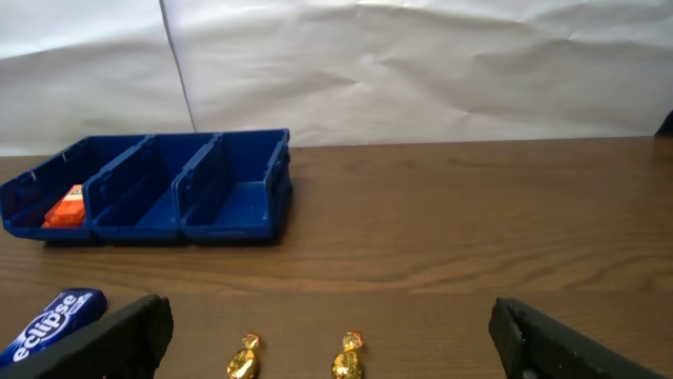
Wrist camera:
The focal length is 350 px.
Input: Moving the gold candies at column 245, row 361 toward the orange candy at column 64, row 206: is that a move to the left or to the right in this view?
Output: left
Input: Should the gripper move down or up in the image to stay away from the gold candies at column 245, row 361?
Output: up
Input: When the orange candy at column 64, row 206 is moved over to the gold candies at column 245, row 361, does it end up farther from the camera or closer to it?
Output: closer
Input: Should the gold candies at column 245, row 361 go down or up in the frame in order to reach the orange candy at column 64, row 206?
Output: up
